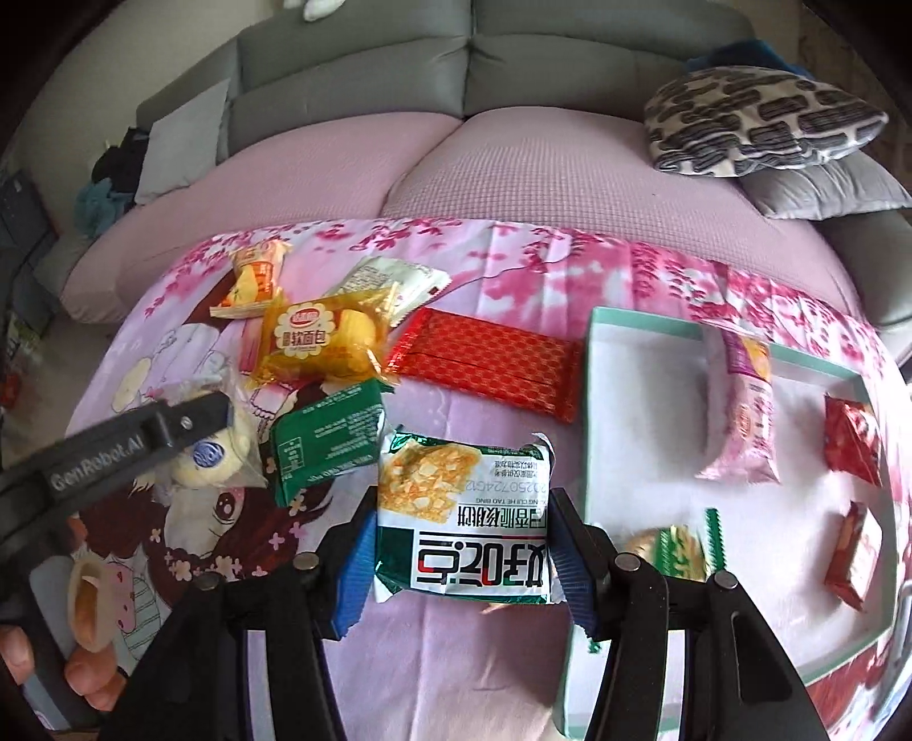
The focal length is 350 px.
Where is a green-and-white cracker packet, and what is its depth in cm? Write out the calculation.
Location: (465, 513)
Edge pixels: (377, 513), (547, 517)
Span in the image = sqrt((547 - 377)**2 + (517 - 513)**2) = 170 px
True span ~ 5.3 cm
Distance = focal length * true span / span in the image = 350 * 5.3 / 170 = 10.9 cm
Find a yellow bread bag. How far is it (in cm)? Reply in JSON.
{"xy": [320, 342], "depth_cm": 19.3}
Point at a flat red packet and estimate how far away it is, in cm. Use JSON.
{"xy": [491, 365], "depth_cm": 20.8}
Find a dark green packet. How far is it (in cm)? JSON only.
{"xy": [325, 439], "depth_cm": 17.5}
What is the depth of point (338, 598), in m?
0.07
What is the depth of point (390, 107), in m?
0.62
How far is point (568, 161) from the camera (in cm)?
35.4
